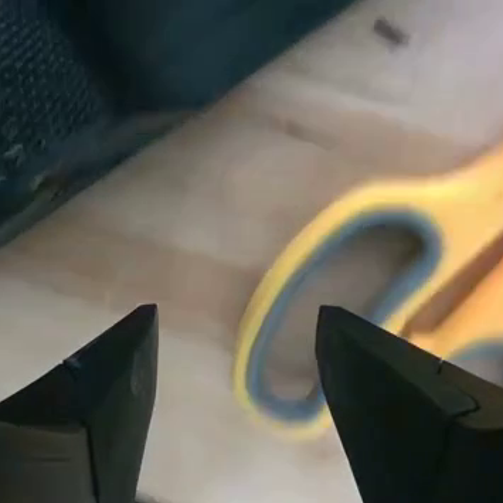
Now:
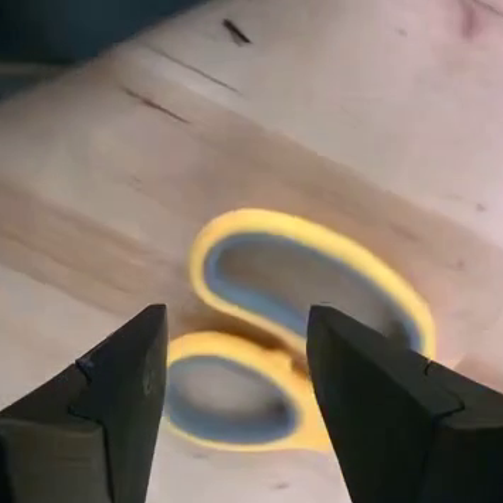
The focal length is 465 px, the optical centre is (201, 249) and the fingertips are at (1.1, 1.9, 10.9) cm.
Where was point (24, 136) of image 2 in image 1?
[156, 188]
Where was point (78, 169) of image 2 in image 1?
[214, 211]
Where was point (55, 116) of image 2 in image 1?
[188, 163]
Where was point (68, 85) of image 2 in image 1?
[201, 129]
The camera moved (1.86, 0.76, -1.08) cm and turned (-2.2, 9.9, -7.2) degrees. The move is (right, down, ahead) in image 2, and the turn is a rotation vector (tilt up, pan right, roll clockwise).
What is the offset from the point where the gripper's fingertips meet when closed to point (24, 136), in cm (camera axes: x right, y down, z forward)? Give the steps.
Match in image 1: (156, 188)
Lens distortion: small
With the camera's turn undone = (156, 188) rotated by (2.2, -9.9, 7.2) degrees = (82, 157)
Disparity in x = 82 − 24 = 58 px
Pixels from centre = 82 − 201 = -119 px
Depth = (focal length × move right − pixels from centre × move ahead) ÷ disparity = (465 × 1.86 − (-119) × (-1.08)) ÷ 58 = (864.9 − 128.52) ÷ 58 = 736.38 ÷ 58 = 12.7 cm
Right of the camera = (x − centre x) × depth ÷ focal length = (24 − 201) × 12.7 ÷ 465 = -4.8 cm
Down from the camera = (y − centre y) × depth ÷ focal length = (136 − 249) × 12.7 ÷ 465 = -3.1 cm
Offset = (right, down, depth) − fingertips = (-4.8, -3.1, 12.7) − (1.1, 1.9, 10.9) = (-5.9, -5.0, 1.8) cm
Would the fingertips close on that exact spot? no
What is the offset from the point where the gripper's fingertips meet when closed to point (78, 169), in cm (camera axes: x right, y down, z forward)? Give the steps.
Match in image 1: (214, 211)
Lens distortion: small
With the camera's turn undone = (214, 211) rotated by (2.2, -9.9, 7.2) degrees = (139, 189)
Disparity in x = 139 − 78 = 61 px
Pixels from centre = 139 − 201 = -62 px
Depth = (focal length × move right − pixels from centre × move ahead) ÷ disparity = (465 × 1.86 − (-62) × (-1.08)) ÷ 61 = (864.9 − 66.96) ÷ 61 = 797.94 ÷ 61 = 13.1 cm
Right of the camera = (x − centre x) × depth ÷ focal length = (78 − 201) × 13.1 ÷ 465 = -3.5 cm
Down from the camera = (y − centre y) × depth ÷ focal length = (169 − 249) × 13.1 ÷ 465 = -2.3 cm
Offset = (right, down, depth) − fingertips = (-3.5, -2.3, 13.1) − (1.1, 1.9, 10.9) = (-4.6, -4.2, 2.2) cm
Would the fingertips close on that exact spot? no
